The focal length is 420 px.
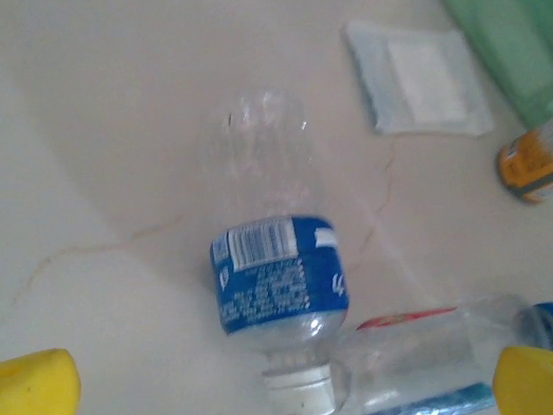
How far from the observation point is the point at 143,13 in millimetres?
282

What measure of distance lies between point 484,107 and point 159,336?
0.985ft

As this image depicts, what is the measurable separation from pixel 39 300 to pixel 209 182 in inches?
4.30

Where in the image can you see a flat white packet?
(420, 72)

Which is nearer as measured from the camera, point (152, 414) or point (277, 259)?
point (277, 259)

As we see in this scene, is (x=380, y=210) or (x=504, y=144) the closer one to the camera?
(x=380, y=210)

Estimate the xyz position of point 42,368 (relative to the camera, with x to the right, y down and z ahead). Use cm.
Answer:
(-4.7, 3.2, 8.2)

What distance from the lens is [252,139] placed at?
0.212 m

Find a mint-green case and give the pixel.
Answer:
(511, 24)

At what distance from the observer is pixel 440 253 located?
11.10 inches

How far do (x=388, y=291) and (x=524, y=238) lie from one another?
5.08 inches

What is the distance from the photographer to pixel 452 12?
0.367m

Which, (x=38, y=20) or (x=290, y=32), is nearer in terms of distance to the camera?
(x=38, y=20)

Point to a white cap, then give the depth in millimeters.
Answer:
(301, 395), 181 millimeters

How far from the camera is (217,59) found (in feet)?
0.936

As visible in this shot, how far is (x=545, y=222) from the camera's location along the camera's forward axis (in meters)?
0.320

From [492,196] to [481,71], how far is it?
11.7cm

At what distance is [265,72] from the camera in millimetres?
293

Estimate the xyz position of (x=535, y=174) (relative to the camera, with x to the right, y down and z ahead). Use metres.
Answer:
(0.185, -0.023, 0.295)

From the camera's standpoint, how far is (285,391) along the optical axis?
0.181 metres
